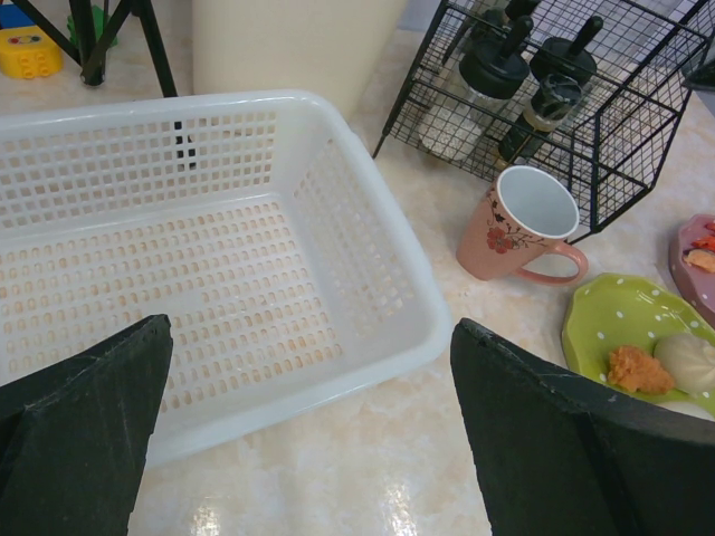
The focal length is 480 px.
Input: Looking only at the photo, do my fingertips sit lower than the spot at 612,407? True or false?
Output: False
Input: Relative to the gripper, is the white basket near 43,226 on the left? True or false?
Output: True
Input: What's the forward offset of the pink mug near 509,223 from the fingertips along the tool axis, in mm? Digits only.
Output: 218
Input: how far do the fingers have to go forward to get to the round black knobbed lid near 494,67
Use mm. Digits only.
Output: 346
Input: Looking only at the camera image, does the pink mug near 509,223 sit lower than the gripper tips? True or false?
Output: False
